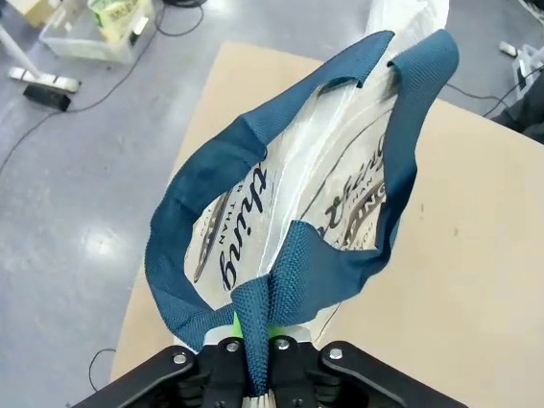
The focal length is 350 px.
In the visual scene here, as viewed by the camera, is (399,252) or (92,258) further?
(92,258)

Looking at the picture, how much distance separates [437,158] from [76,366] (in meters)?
1.464

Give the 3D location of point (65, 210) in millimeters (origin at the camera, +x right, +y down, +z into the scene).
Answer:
(-878, 30, 1306)

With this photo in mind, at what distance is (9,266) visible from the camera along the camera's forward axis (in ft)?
4.076

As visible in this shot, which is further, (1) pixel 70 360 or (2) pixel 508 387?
(1) pixel 70 360

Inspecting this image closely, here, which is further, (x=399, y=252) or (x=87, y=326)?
(x=87, y=326)

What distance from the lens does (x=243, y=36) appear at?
59.10 inches

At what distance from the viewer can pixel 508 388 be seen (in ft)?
1.171

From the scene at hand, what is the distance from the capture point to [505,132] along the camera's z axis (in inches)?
17.07

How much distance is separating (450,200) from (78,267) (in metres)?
1.356

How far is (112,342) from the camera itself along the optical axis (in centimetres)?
120.2

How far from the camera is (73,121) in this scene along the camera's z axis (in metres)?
1.391

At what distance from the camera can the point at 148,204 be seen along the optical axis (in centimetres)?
132.2

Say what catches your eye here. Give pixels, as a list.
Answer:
- navy strap handle (256, 332)

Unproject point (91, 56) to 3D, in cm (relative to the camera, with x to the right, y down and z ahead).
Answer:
(-87.6, -72.5, 143.8)

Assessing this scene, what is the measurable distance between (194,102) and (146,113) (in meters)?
0.217

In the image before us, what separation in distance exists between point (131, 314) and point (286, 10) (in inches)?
63.85

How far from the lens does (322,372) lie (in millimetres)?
96
